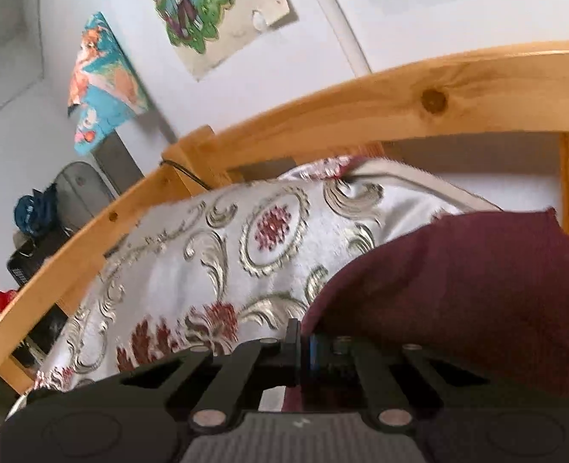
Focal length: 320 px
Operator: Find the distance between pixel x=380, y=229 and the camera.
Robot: 24.4 centimeters
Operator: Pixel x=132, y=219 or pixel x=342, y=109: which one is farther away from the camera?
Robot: pixel x=132, y=219
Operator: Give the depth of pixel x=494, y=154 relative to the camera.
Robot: 19.9 centimeters
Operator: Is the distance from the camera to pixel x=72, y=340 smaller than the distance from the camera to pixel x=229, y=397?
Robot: no
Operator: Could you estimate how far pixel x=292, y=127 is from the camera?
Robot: 31.6 centimeters
